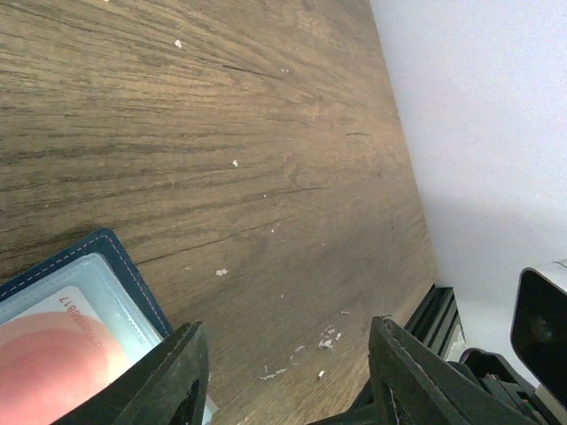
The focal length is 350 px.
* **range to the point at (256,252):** 248 millimetres.
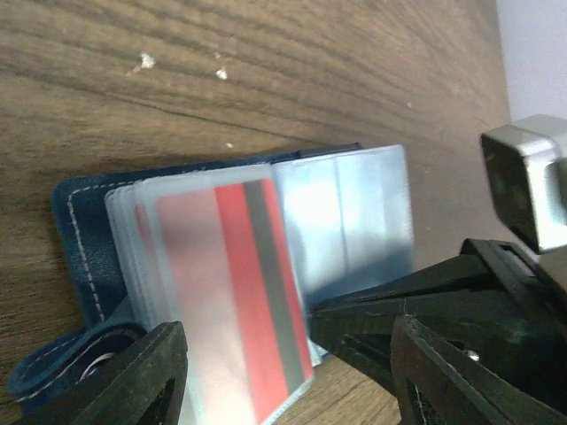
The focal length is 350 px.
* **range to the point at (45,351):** 91 millimetres.
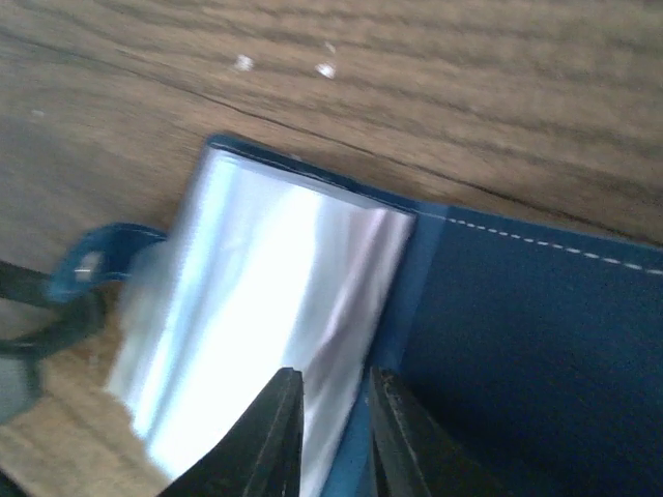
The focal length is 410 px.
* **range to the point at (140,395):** 132 millimetres.
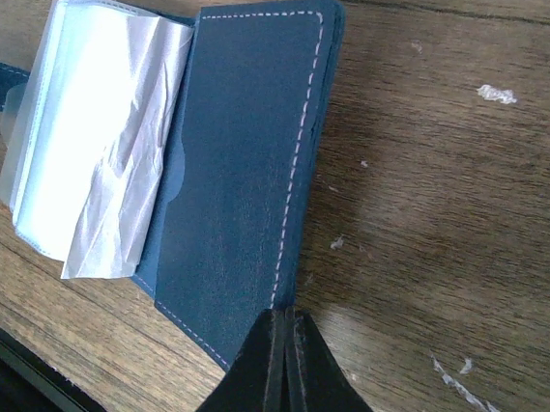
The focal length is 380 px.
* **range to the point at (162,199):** 134 millimetres.
